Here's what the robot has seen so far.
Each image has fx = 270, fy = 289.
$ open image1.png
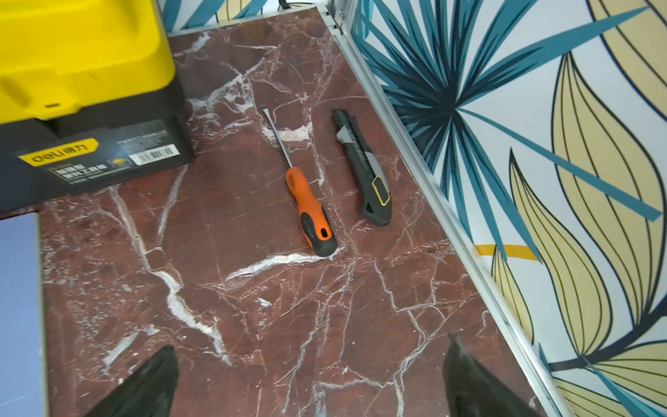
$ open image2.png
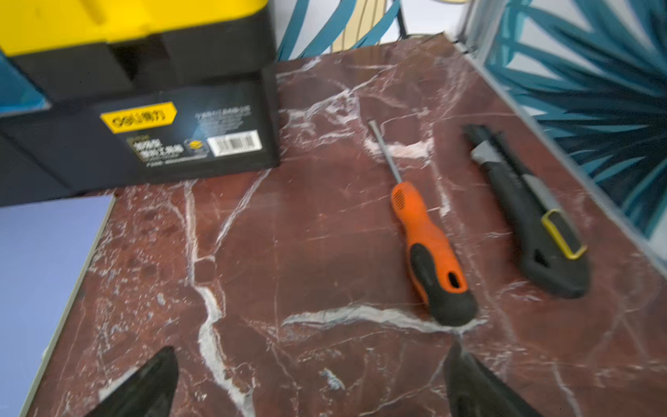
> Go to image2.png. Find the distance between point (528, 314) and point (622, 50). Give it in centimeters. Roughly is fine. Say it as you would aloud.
Twenty-four centimetres
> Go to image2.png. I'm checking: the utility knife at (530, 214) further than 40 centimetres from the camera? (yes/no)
No
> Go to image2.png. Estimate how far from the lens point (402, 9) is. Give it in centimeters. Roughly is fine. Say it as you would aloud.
Thirty-nine centimetres
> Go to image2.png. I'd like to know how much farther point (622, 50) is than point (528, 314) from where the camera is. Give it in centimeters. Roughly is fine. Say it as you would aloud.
Seven centimetres
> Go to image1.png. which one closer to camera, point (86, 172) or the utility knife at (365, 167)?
Point (86, 172)
